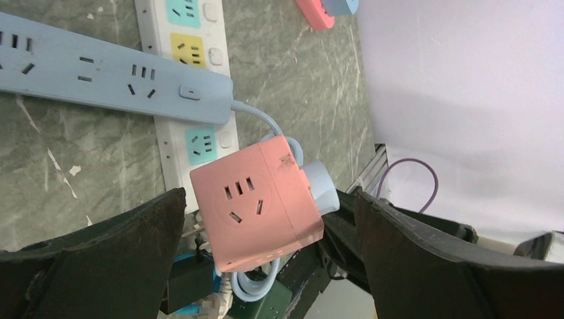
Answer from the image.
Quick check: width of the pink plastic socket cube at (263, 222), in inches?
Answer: Looks like 2.3 in.
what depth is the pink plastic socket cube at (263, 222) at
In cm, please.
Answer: Maybe 14.8 cm.
